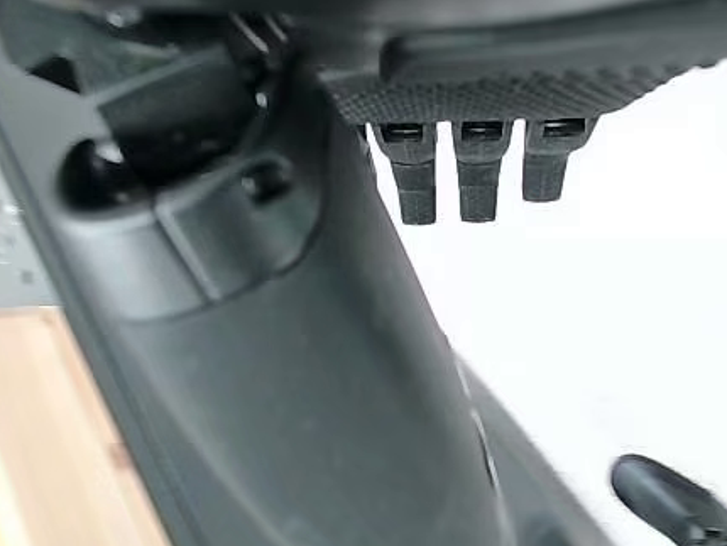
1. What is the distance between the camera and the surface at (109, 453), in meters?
about 0.371 m
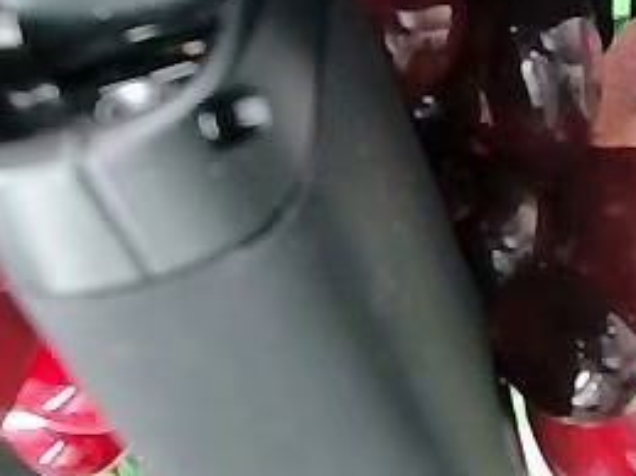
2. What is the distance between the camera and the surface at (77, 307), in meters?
about 0.057 m
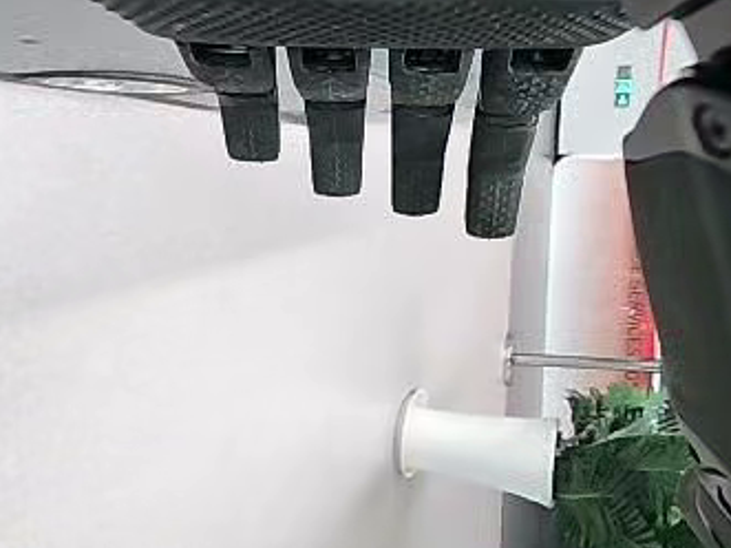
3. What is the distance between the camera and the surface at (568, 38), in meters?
about 0.089 m
